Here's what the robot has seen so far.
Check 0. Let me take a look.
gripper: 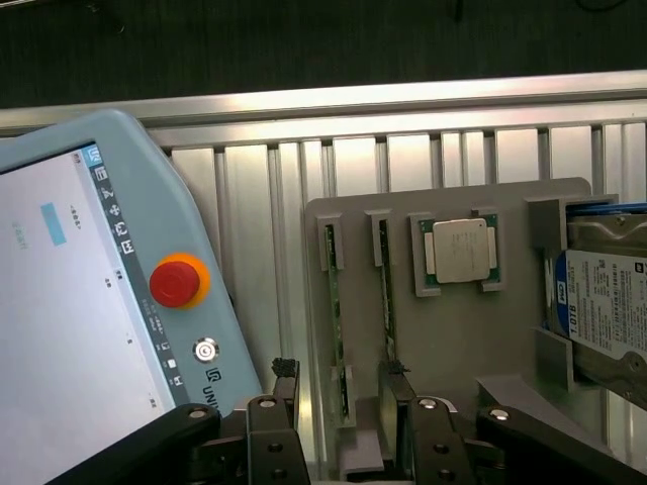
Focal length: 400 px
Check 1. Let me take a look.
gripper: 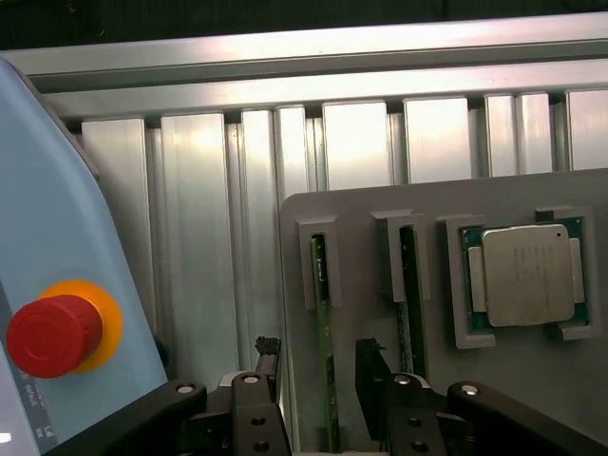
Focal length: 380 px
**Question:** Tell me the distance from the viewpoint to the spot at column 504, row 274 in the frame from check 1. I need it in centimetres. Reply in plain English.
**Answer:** In camera coordinates, the spot at column 504, row 274 in the frame from check 1 has a depth of 16.1 cm.

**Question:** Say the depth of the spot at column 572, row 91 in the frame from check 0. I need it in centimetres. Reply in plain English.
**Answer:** The photo places the spot at column 572, row 91 in the frame from check 0 at a depth of 28.9 cm.

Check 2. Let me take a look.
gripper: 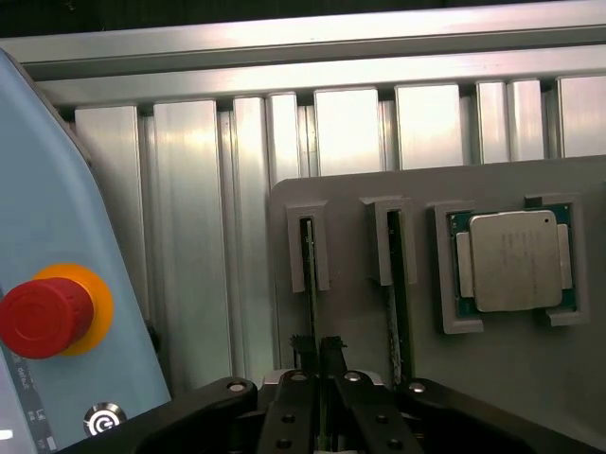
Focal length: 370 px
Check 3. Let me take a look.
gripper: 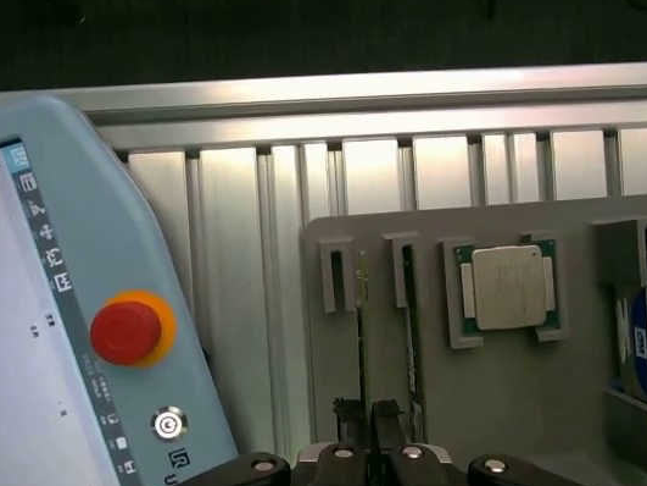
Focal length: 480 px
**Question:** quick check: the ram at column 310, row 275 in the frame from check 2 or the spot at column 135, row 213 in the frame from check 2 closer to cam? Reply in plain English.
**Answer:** Of the spot at column 135, row 213 in the frame from check 2 and the ram at column 310, row 275 in the frame from check 2, the one nearer the lens is the ram at column 310, row 275 in the frame from check 2.

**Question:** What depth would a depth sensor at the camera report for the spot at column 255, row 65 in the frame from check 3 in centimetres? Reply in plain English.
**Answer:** From where the picture was taken, the spot at column 255, row 65 in the frame from check 3 is about 113.3 cm away.

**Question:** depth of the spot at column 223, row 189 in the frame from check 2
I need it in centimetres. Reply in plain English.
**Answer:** The camera sees the spot at column 223, row 189 in the frame from check 2 at a depth of 18.5 cm.

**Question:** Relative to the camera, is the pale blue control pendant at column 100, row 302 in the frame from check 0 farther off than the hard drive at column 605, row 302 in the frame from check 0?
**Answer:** yes

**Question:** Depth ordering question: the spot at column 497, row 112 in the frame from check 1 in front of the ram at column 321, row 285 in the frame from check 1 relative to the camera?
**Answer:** no

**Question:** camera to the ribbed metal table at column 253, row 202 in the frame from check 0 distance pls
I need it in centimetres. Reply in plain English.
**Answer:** Along the camera's viewing axis, the ribbed metal table at column 253, row 202 in the frame from check 0 is 29.4 cm out.

